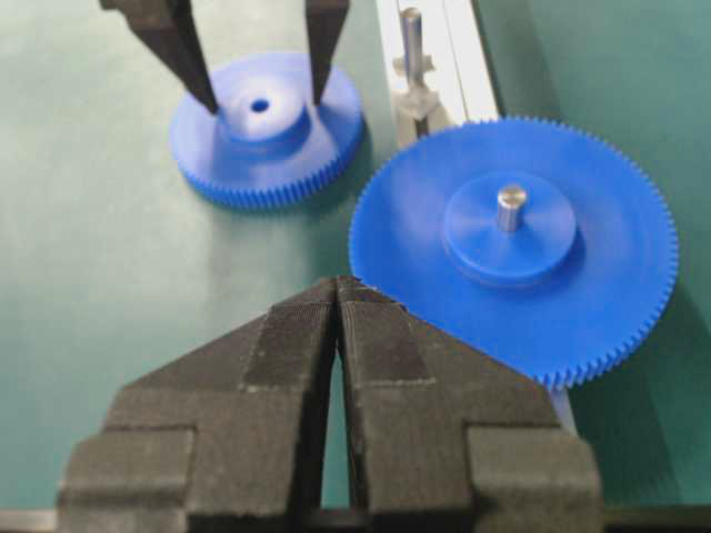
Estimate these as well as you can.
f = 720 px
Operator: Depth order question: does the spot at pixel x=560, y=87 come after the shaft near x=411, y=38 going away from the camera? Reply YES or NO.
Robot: YES
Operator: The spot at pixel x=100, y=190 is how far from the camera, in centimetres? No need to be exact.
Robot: 45
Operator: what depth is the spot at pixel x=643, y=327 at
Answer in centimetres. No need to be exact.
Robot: 30
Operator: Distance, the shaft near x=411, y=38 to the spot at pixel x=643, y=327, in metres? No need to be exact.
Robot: 0.19
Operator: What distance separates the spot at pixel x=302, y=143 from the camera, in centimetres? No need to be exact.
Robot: 42
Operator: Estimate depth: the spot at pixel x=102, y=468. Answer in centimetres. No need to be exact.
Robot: 7
